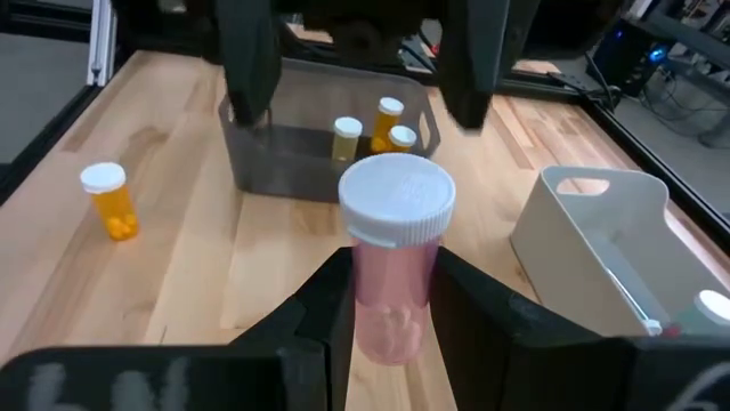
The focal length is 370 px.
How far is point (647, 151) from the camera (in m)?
0.524
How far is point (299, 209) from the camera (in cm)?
35.2
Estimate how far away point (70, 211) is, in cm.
30.5
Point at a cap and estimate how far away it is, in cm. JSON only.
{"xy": [348, 126], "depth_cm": 35.6}
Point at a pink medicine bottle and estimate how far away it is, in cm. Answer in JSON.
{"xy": [396, 188], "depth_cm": 8.8}
